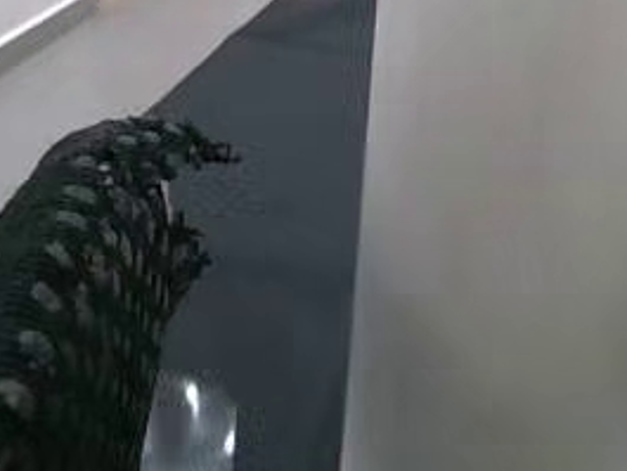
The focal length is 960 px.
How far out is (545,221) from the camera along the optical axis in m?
0.07

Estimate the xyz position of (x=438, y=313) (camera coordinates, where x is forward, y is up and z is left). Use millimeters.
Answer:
(83, -6, -11)

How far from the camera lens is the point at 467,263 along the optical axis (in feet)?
0.26

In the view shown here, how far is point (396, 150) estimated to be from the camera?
81 millimetres

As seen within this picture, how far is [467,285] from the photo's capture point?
0.08 meters

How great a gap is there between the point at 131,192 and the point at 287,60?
44.9 cm

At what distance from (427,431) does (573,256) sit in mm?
23

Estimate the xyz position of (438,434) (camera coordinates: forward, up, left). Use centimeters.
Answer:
(8.8, -1.7, -1.1)

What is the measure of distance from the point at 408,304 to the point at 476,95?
21mm

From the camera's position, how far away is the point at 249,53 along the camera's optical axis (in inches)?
20.91

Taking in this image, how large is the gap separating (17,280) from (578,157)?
1.65 inches

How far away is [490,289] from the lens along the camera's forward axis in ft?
0.26

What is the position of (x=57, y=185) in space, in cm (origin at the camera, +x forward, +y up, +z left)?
(8.1, 0.4, 2.1)

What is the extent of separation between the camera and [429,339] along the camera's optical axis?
8.5 centimetres

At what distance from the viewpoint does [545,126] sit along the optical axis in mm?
71

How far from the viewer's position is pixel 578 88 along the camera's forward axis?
0.228 ft
